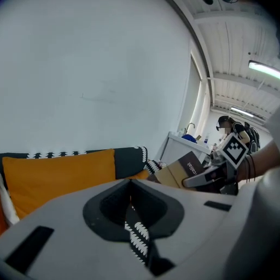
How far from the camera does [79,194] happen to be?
2.14 inches

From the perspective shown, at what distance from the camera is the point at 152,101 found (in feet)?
2.087

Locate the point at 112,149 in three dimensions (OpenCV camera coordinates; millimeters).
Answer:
(-146, 52, 419)

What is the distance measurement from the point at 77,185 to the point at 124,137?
1.334 ft

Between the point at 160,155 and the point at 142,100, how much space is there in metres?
0.778

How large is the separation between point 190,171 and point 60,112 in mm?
539

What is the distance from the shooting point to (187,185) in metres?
0.192

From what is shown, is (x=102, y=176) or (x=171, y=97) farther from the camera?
(x=171, y=97)

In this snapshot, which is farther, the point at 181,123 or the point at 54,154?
the point at 181,123

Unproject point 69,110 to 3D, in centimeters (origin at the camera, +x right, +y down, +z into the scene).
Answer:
(-31.7, -13.7, 28.4)

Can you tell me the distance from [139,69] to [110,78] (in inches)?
9.07

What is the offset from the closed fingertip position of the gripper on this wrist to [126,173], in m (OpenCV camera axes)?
(-0.077, 0.173, 0.423)

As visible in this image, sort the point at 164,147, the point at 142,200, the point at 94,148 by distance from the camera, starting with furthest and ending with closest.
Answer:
1. the point at 164,147
2. the point at 94,148
3. the point at 142,200

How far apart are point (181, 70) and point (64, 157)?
1.351 meters

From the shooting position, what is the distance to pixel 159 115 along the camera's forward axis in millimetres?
758

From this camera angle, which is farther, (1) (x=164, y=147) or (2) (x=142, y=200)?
(1) (x=164, y=147)

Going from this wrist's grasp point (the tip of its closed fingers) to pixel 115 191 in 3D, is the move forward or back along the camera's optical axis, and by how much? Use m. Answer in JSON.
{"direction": "back", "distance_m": 0.041}

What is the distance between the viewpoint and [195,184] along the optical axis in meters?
0.180

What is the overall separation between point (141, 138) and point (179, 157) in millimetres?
567

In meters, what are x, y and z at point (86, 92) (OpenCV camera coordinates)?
(-0.247, -0.232, 0.309)

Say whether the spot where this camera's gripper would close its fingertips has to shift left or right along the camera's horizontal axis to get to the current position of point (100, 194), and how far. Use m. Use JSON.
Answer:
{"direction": "left", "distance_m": 0.025}

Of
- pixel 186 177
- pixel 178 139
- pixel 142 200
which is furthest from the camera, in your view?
pixel 178 139

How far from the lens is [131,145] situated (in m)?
0.640

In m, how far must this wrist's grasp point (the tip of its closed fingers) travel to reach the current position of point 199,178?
0.177

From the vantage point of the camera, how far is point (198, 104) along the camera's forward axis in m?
2.121

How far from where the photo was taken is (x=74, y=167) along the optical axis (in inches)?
9.74

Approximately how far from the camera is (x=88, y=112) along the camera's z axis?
0.351 meters
